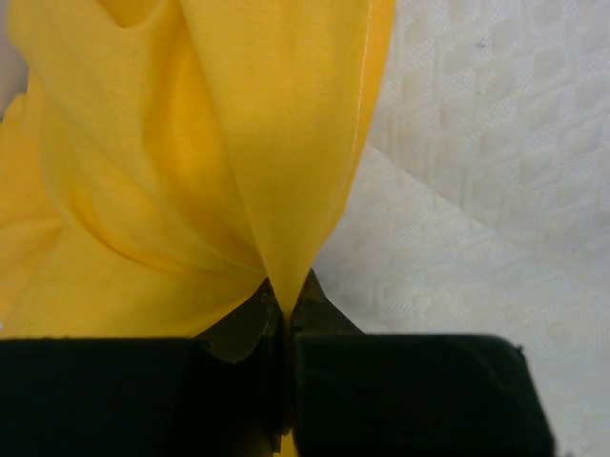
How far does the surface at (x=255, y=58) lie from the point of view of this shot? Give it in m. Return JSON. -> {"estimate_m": 0.126}
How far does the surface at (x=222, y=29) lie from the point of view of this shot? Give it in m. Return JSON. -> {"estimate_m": 0.126}
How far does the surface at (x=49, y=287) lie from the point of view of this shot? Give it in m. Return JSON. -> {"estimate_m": 0.164}
